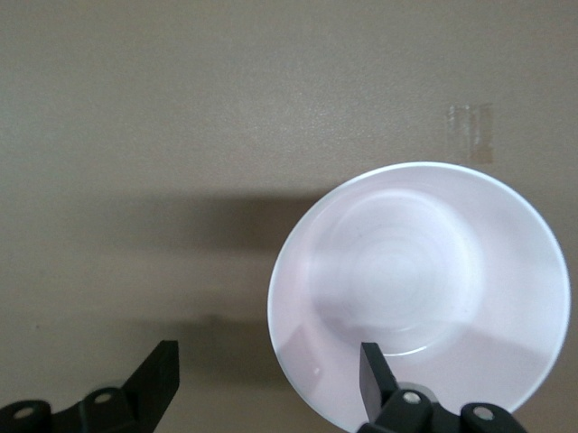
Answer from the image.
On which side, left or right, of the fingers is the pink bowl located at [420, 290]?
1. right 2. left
1
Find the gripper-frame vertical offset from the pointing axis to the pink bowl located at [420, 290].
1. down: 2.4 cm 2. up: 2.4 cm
2
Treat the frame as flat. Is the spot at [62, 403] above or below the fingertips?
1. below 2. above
1
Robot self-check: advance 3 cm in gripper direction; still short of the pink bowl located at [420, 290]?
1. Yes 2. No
2
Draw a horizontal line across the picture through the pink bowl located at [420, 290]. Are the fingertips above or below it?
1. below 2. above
1
